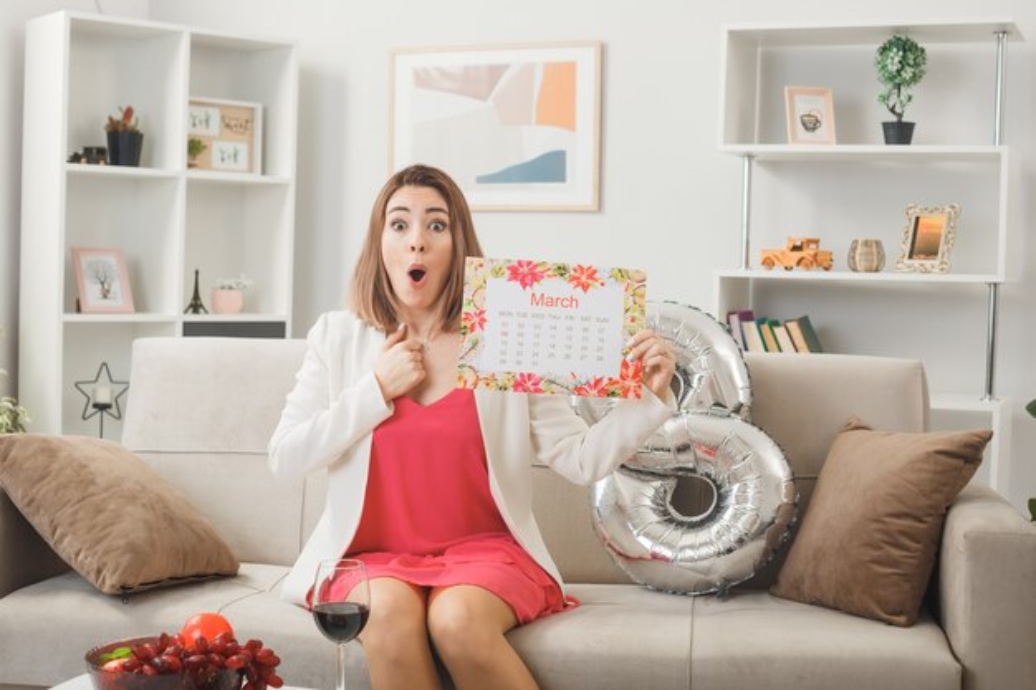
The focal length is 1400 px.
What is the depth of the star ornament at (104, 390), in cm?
471.1
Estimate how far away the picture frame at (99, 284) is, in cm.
464.8
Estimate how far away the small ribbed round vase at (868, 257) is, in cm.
419.9
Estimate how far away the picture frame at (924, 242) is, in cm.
412.9
